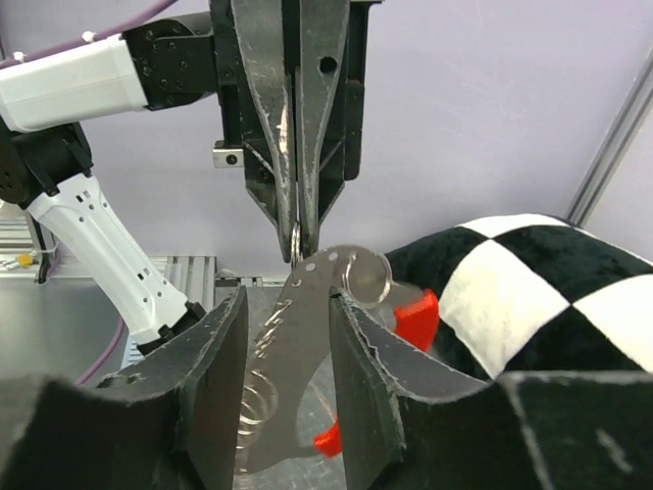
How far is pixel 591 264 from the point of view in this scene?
23.97 inches

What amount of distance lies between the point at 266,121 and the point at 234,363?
0.099m

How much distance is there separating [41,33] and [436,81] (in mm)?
590

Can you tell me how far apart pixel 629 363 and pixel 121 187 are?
29.58 inches

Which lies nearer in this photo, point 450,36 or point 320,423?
point 320,423

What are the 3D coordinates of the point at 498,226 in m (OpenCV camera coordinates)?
(0.267, -0.030, 0.712)

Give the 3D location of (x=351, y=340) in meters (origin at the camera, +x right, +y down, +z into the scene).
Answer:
(0.006, 0.023, 0.105)

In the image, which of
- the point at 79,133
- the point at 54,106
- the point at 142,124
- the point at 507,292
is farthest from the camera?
the point at 142,124

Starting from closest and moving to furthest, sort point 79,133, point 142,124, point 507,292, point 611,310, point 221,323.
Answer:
point 221,323
point 79,133
point 611,310
point 507,292
point 142,124

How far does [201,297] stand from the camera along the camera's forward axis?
746 millimetres

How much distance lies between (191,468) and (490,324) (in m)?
0.611

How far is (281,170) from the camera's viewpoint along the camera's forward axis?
17.0cm

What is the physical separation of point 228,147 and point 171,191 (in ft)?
1.837

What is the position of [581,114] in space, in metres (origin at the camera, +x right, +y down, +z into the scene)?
(0.445, -0.229, 0.808)

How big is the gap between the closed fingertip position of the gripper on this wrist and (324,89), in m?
0.088

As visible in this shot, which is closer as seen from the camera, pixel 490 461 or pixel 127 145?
pixel 490 461

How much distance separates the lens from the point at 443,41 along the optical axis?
2.257ft

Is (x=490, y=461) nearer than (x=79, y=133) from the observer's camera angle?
Yes

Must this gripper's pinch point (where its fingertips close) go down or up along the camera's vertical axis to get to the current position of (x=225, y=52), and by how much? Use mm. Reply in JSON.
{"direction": "up", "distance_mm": 105}

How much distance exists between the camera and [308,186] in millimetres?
170

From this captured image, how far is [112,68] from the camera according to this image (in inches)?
12.46

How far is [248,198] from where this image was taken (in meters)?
0.781

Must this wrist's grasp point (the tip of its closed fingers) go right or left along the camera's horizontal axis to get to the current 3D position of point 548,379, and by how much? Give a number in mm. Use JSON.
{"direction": "right", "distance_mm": 30}

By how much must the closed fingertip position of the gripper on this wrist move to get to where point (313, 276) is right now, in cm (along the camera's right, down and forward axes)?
(0.8, -0.6, 1.3)

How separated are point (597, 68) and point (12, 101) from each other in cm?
84.1

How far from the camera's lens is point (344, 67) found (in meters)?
0.200

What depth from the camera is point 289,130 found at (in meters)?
0.175
